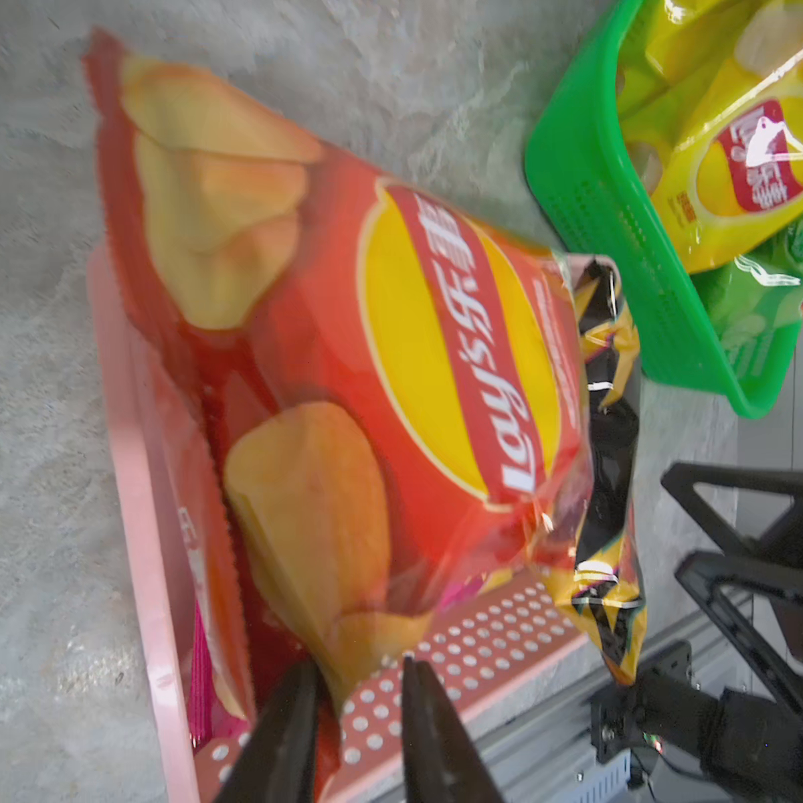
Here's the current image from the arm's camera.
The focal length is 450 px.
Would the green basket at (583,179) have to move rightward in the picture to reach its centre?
no
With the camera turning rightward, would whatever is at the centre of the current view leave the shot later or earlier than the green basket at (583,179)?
earlier
